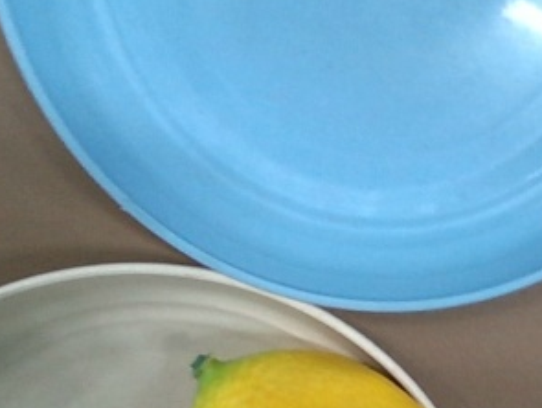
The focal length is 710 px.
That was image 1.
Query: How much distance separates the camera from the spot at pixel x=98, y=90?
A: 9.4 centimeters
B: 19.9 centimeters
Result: B: 19.9 centimeters
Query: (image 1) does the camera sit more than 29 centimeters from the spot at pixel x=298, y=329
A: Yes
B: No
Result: B: No
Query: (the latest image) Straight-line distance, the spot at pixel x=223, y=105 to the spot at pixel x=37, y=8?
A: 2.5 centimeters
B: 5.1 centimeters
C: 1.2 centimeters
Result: B: 5.1 centimeters
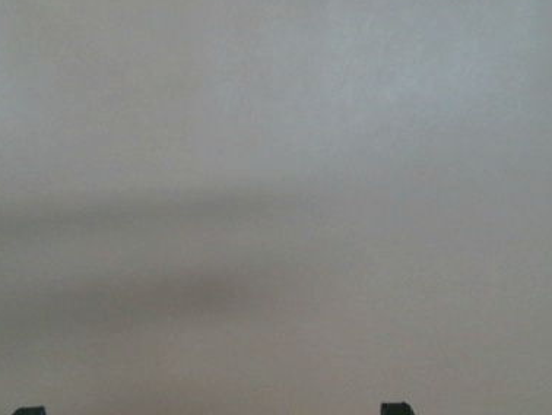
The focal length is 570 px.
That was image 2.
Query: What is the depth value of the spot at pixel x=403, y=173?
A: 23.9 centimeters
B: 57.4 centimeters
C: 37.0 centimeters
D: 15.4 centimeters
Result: B: 57.4 centimeters
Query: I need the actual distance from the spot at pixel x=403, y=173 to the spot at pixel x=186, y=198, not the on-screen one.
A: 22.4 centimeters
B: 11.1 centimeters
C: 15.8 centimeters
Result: A: 22.4 centimeters
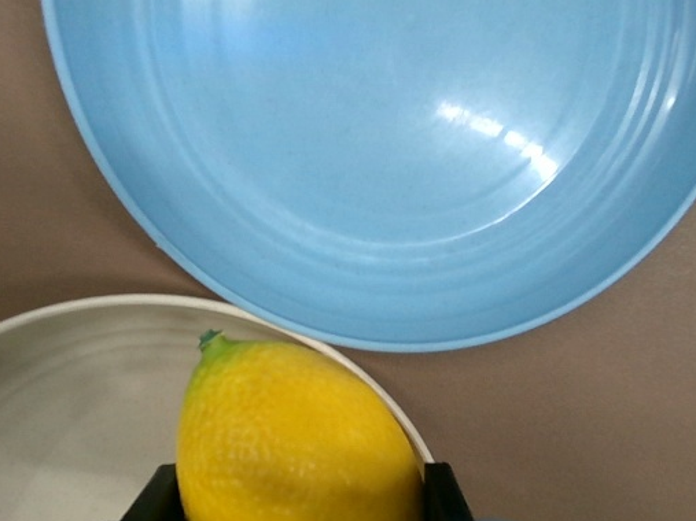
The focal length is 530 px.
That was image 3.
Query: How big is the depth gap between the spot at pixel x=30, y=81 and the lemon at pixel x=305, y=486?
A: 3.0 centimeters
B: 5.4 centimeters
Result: A: 3.0 centimeters
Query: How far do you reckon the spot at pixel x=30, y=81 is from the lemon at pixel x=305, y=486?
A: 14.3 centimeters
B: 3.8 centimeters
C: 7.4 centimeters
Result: A: 14.3 centimeters
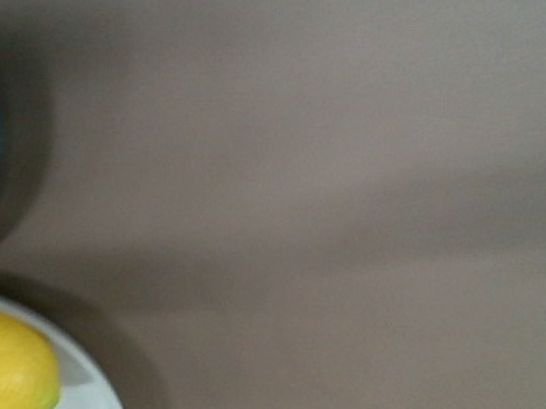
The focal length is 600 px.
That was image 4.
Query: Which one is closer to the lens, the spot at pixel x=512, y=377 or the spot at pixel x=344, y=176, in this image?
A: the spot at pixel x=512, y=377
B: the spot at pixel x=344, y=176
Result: B: the spot at pixel x=344, y=176
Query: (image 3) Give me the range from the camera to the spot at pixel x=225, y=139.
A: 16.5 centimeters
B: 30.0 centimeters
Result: A: 16.5 centimeters
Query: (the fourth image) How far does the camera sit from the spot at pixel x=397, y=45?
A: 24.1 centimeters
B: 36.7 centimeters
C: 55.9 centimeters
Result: A: 24.1 centimeters
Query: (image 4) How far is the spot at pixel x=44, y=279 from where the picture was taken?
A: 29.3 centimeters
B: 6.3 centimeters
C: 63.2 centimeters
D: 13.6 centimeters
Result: A: 29.3 centimeters
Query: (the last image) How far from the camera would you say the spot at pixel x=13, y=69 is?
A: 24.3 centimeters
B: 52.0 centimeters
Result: A: 24.3 centimeters
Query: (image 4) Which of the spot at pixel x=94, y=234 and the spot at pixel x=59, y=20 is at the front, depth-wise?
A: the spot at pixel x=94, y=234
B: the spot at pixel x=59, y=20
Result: B: the spot at pixel x=59, y=20
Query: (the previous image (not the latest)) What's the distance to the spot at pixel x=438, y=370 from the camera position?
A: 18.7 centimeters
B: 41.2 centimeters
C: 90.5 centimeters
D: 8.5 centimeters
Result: A: 18.7 centimeters
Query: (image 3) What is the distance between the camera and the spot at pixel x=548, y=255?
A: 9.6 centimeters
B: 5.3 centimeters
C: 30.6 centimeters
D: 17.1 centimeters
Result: D: 17.1 centimeters
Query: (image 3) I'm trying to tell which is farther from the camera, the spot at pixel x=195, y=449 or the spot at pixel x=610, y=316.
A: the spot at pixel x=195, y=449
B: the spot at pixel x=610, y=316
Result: B: the spot at pixel x=610, y=316
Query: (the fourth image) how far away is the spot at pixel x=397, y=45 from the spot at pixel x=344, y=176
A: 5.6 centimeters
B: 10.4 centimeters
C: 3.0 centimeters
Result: A: 5.6 centimeters
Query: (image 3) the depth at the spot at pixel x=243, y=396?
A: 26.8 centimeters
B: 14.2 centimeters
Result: B: 14.2 centimeters
